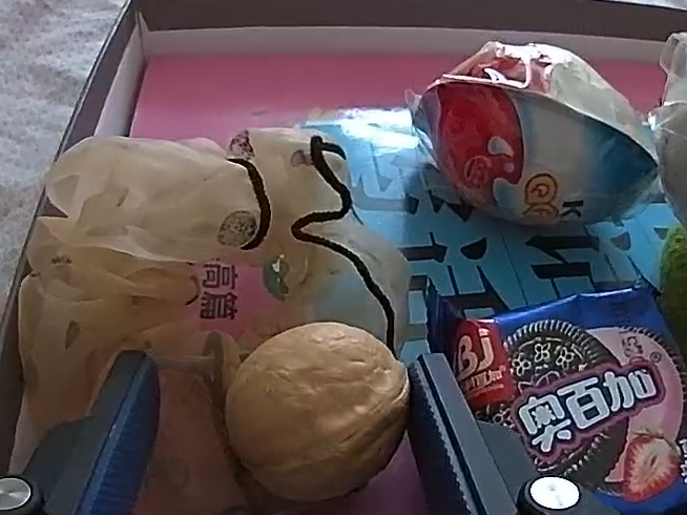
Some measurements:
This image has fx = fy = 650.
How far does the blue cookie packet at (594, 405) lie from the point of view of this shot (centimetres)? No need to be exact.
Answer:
About 11 cm.
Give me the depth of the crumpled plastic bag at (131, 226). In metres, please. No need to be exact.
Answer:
Roughly 0.12 m.
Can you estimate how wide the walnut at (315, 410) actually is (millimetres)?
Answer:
Looks like 31 mm.
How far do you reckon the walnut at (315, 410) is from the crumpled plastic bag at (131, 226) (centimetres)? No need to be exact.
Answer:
I'd say 5 cm.
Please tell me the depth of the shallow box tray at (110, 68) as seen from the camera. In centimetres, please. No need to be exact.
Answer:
It's roughly 22 cm from the lens.
